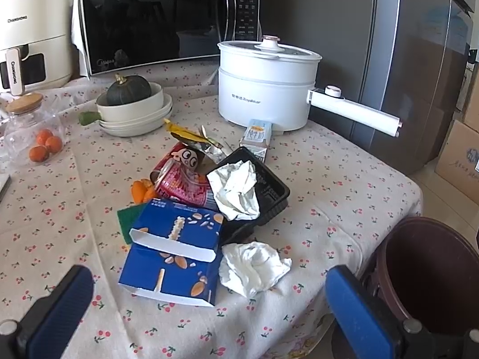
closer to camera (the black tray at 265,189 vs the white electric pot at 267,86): black tray
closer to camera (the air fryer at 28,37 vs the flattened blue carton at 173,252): flattened blue carton
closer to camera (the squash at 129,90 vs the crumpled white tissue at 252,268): crumpled white tissue
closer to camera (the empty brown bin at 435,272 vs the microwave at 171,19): empty brown bin
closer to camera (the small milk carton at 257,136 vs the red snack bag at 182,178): red snack bag
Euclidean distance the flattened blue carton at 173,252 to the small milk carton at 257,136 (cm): 29
